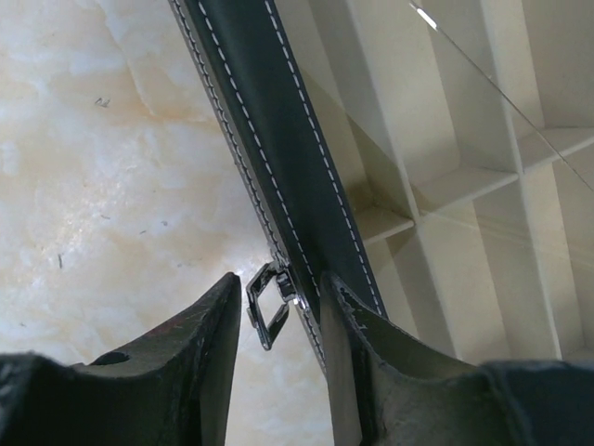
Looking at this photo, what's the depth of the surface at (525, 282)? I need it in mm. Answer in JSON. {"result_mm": 228}
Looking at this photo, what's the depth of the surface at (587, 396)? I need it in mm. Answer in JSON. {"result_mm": 32}
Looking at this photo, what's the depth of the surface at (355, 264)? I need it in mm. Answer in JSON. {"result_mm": 153}
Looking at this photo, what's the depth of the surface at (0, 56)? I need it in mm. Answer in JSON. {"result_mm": 179}
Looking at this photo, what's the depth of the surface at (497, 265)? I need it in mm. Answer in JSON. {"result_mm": 250}
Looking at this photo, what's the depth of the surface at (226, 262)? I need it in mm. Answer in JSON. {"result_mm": 223}
